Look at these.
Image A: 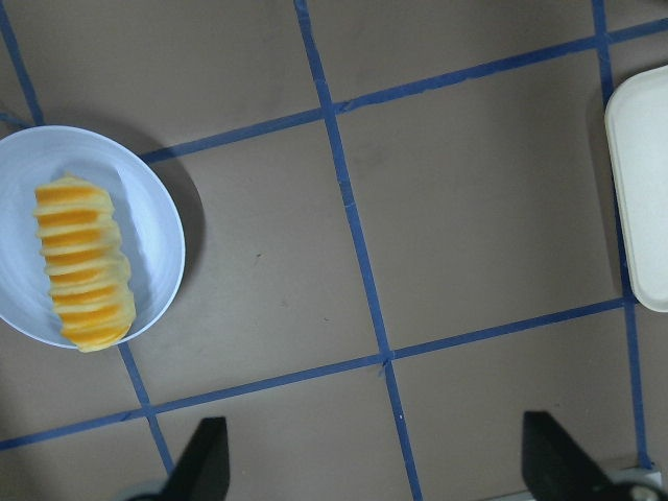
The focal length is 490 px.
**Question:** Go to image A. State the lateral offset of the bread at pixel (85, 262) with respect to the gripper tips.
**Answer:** 0.222 metres left.

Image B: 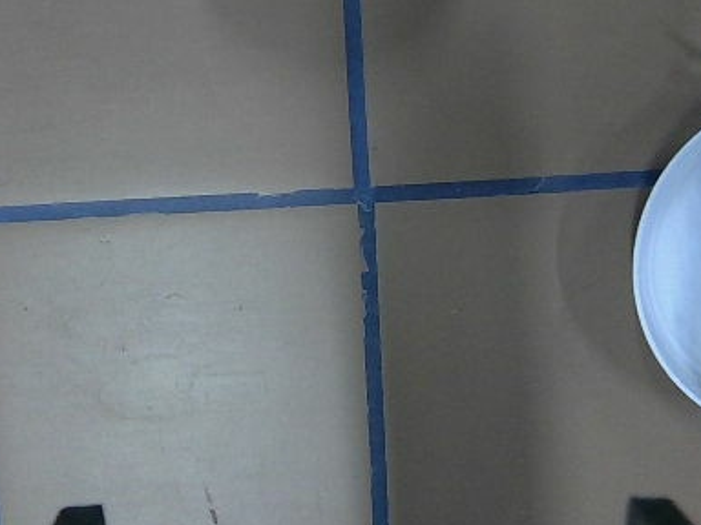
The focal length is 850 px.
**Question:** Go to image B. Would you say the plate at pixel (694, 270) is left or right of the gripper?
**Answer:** Looks like right.

